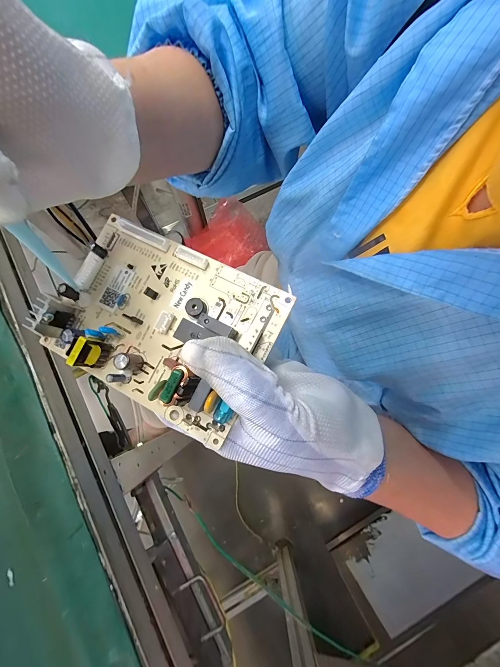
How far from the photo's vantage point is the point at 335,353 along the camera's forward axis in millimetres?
233

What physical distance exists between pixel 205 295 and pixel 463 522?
0.260 m

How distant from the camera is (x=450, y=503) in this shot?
0.720ft

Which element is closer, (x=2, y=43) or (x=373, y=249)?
(x=2, y=43)

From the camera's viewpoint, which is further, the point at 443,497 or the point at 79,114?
the point at 443,497

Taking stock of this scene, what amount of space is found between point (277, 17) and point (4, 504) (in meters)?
0.428

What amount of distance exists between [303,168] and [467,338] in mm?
164

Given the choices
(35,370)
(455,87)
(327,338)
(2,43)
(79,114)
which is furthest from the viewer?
(35,370)

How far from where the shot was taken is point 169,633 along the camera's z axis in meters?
0.259

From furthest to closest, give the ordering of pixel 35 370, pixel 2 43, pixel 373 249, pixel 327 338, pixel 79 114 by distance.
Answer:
pixel 35 370 > pixel 327 338 > pixel 373 249 > pixel 79 114 > pixel 2 43

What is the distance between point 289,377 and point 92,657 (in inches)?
10.51

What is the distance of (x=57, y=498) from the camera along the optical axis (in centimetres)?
23.8

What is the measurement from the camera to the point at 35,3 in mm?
508

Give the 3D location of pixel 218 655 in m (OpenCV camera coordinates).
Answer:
(-0.037, 0.386, 0.338)

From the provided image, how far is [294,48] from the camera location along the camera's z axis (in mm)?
204

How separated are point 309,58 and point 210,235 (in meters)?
0.359

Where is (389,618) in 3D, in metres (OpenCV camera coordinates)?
(0.276, 0.566, 0.560)

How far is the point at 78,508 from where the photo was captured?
23.9cm

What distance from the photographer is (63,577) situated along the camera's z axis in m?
0.226

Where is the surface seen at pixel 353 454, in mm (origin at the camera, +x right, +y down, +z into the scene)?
(59, 68, 159)

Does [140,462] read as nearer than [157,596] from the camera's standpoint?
No

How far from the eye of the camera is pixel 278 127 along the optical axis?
9.34 inches

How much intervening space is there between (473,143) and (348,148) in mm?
73
